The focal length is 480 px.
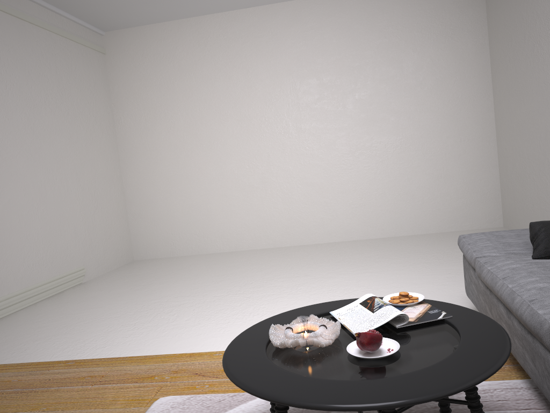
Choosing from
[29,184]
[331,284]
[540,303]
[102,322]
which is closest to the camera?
[540,303]

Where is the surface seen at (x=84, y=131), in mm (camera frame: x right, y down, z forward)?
(-2612, -941, 5934)

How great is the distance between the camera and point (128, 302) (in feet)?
14.4

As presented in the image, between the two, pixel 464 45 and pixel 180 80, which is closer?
pixel 464 45

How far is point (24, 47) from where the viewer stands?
5.00 m

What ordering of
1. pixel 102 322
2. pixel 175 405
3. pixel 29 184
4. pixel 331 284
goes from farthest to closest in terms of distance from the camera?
pixel 29 184
pixel 331 284
pixel 102 322
pixel 175 405

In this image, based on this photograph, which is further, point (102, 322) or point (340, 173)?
point (340, 173)

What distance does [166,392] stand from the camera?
2378mm

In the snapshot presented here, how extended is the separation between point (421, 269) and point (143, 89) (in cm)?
451

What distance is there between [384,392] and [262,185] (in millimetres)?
5364

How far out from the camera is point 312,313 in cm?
194

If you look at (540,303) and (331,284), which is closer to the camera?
(540,303)

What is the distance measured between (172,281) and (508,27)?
454cm

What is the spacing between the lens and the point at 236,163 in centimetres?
651

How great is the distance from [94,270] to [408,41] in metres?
4.85

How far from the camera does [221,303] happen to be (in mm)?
3976

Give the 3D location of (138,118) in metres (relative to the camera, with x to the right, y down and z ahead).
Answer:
(-2.17, -1.23, 6.64)

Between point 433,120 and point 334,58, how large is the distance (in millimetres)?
1512

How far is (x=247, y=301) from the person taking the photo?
3952 mm

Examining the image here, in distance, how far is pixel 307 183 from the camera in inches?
252

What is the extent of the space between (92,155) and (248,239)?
229cm

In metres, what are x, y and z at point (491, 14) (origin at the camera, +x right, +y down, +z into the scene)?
(2.36, -2.30, 5.69)

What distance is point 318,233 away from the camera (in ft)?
21.1
